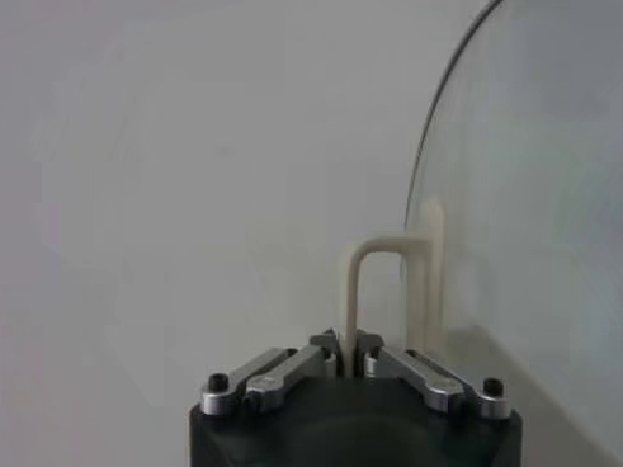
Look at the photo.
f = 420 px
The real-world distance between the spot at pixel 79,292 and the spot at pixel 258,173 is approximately 26.5 cm.
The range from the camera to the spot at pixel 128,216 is 51.2 cm.
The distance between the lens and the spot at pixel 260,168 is 49.9 cm.
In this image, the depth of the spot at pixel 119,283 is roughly 51.7 cm.
